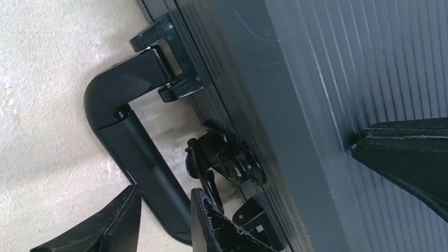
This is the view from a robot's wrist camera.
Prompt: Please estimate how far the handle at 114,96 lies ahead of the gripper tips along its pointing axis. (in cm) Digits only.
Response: 3.7

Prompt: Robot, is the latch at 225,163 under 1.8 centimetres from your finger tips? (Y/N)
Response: N

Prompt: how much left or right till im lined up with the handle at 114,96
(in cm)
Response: left by 2.6

